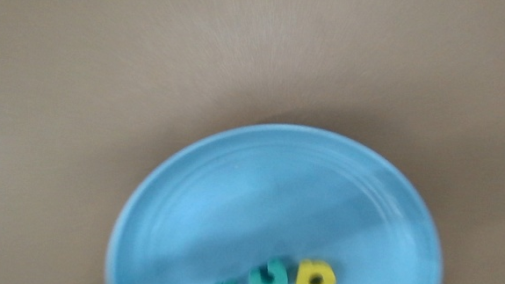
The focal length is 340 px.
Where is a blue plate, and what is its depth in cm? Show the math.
Pixel: (249, 196)
Edge pixels: (107, 262), (441, 262)
Size in the image = 441 − 107 = 334 px
Physical size ≈ 19.8 cm
Depth = focal length × physical size ÷ size in the image = 340 × 19.8 ÷ 334 = 20.2 cm
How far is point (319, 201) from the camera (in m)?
0.208
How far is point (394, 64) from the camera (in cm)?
19.2
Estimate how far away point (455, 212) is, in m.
0.220
